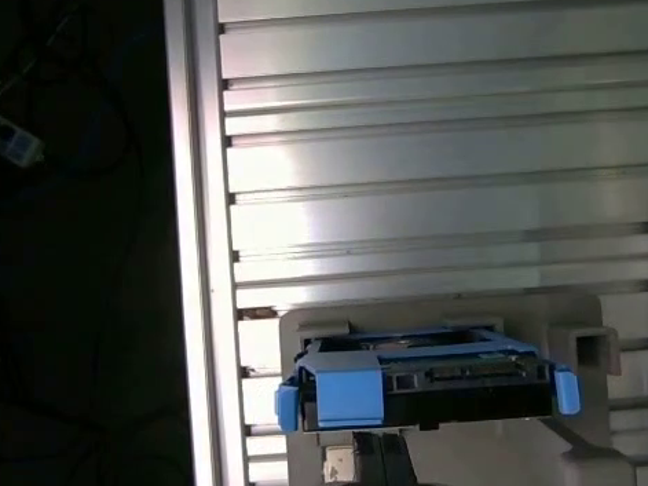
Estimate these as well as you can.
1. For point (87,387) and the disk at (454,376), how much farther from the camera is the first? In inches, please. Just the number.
39.3
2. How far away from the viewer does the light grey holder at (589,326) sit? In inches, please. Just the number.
12.8
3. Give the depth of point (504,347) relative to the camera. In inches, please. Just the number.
9.8
